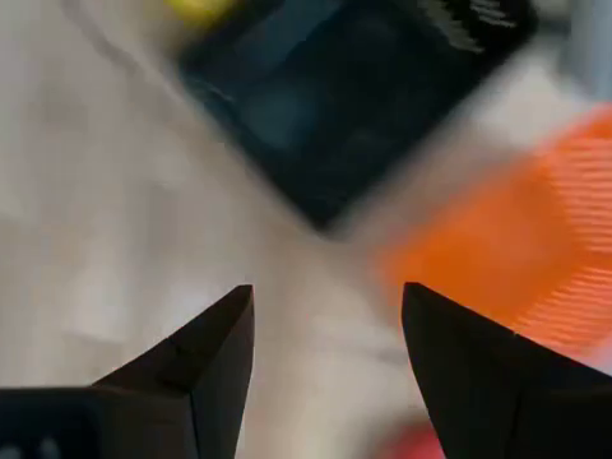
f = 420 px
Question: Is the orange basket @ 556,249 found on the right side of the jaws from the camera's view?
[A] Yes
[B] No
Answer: A

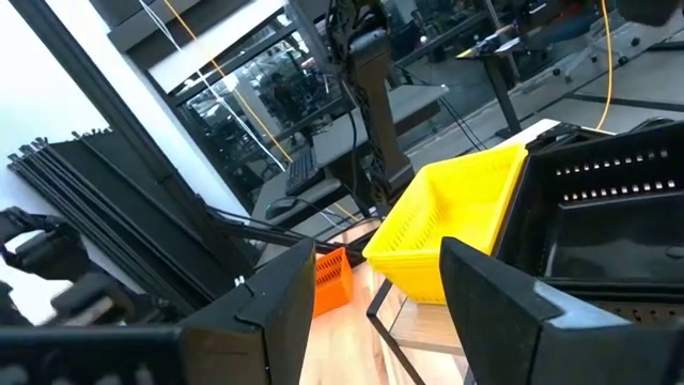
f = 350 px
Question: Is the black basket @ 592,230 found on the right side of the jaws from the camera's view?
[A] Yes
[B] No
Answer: A

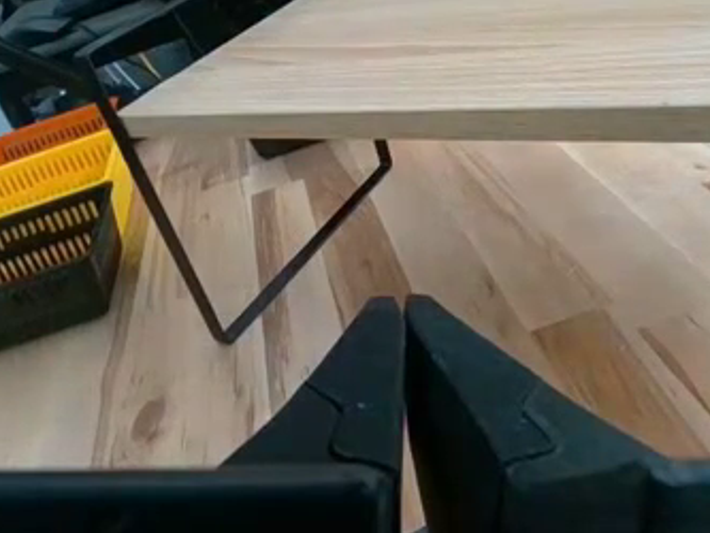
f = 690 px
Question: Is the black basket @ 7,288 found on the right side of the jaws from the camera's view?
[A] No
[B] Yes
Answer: A

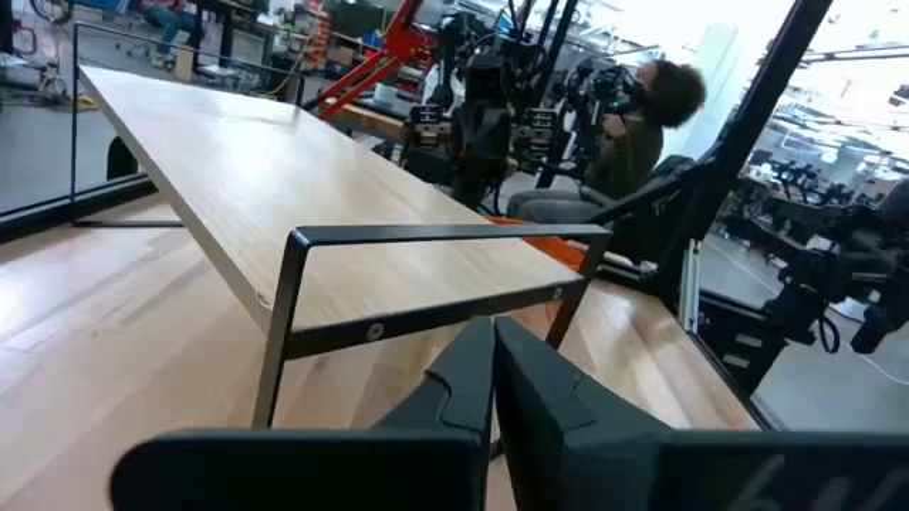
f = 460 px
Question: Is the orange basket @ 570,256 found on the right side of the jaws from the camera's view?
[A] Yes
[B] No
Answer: A

